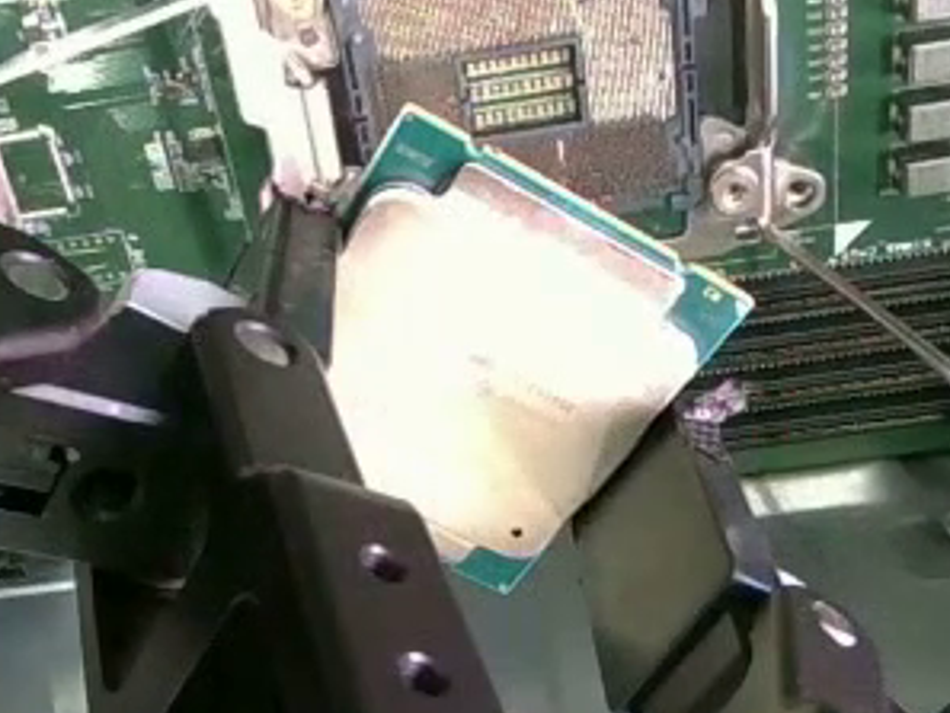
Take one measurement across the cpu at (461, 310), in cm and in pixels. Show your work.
Actual span ≈ 4.5 cm
Opposite edges: (345, 209), (626, 452)
Span in pixels = √((626 − 345)² + (452 − 209)²) = 371 px
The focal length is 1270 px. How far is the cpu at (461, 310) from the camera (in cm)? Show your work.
Depth = focal length × actual span ÷ span in pixels = 1270 × 4.5 ÷ 371 = 15.4 cm
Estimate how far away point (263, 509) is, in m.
0.088
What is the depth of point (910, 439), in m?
0.258
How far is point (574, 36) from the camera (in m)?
0.211
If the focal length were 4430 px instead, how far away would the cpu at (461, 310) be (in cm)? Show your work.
Depth = focal length × actual span ÷ span in pixels = 4430 × 4.5 ÷ 371 = 53.7 cm
